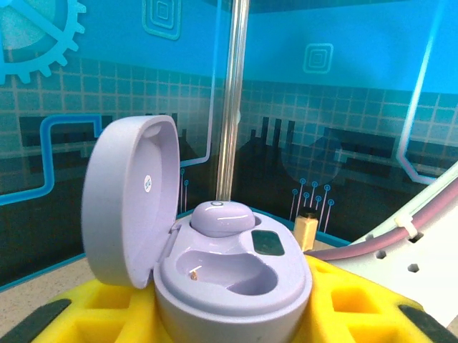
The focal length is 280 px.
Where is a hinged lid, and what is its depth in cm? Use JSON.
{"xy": [122, 186], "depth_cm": 4.9}
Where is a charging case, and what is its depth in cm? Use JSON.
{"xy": [239, 287], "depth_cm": 6.9}
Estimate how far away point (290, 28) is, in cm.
77.3
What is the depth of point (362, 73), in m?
0.690
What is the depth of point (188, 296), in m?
0.056
